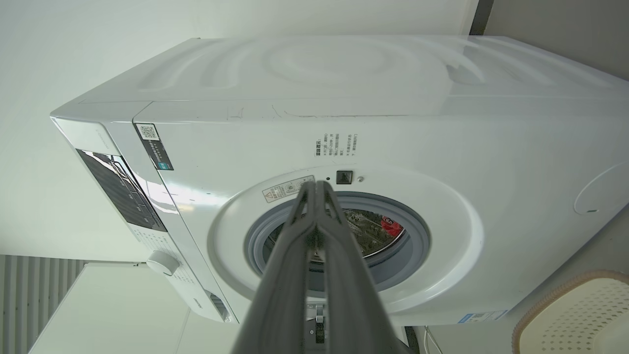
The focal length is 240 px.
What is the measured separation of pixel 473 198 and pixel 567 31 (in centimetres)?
46.1

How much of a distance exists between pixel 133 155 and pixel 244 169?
13.8 cm

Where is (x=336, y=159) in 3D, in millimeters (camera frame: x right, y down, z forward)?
(28, -18, 292)

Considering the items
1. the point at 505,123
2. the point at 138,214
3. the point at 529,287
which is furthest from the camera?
the point at 529,287

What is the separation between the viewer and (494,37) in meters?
0.674

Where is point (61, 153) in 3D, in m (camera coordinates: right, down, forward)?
(-1.025, -0.084, 0.932)

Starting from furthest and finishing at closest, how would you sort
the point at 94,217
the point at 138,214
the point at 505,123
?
the point at 94,217 → the point at 138,214 → the point at 505,123

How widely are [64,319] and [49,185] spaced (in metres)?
0.790

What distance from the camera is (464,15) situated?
69.0 cm

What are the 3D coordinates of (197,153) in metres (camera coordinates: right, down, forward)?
(-0.140, -0.026, 0.289)

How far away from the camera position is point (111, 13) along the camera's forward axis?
2.194ft

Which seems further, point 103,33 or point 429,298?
point 103,33

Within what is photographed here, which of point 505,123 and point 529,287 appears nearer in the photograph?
point 505,123

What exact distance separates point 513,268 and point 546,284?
0.154m

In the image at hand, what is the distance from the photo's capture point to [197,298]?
573 mm

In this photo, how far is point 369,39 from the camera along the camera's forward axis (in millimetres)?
629

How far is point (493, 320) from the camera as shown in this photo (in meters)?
0.634

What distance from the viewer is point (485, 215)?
13.99 inches

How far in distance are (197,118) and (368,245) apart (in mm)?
522

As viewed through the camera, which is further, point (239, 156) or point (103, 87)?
point (103, 87)

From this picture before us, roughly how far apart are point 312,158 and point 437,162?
0.154 metres

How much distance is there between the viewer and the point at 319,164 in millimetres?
297

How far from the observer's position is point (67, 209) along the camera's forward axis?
113.9 cm
